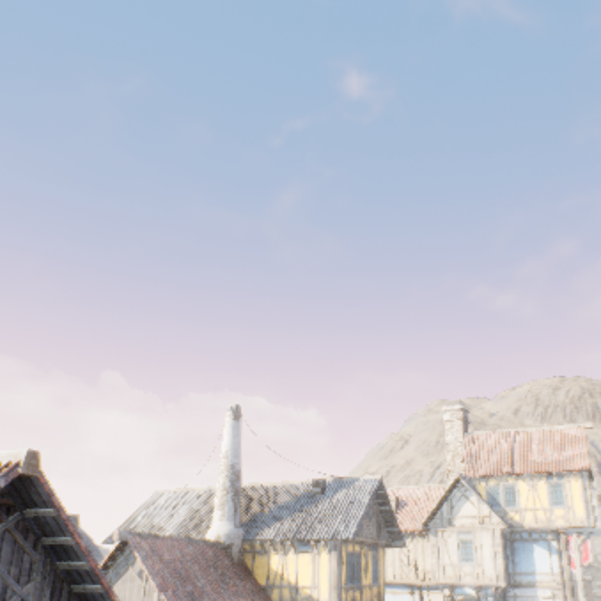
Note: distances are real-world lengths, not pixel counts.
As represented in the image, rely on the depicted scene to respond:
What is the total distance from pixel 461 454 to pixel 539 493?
18.4 feet

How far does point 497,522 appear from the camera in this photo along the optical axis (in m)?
29.4

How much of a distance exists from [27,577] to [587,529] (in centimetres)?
2903

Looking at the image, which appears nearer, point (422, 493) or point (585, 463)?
point (585, 463)

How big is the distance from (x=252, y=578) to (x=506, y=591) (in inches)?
582

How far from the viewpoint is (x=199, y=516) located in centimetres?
2724

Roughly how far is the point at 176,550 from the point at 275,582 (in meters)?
5.05

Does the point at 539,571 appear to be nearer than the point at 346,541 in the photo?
No

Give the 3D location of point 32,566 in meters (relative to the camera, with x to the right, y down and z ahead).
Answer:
(-3.77, 3.82, 7.76)

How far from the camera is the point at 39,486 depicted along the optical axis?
7.52m

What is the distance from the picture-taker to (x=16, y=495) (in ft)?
25.5

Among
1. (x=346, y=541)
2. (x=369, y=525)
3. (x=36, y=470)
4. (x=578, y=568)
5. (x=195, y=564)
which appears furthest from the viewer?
(x=578, y=568)

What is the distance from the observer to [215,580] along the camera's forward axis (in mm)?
21215

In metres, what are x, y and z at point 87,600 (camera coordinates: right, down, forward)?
(-3.22, 4.61, 8.20)

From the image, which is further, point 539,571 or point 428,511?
point 428,511

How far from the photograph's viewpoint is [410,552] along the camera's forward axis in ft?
105

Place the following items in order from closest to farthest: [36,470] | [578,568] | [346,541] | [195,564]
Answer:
[36,470] → [195,564] → [346,541] → [578,568]

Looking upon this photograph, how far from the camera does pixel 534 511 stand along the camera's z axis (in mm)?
29004

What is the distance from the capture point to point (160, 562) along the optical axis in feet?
63.5

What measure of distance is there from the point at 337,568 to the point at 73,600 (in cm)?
1630

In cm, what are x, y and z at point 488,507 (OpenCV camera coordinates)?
(1035, 1160, 2923)

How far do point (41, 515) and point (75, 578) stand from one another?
4.15 feet

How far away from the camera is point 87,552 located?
7800 millimetres
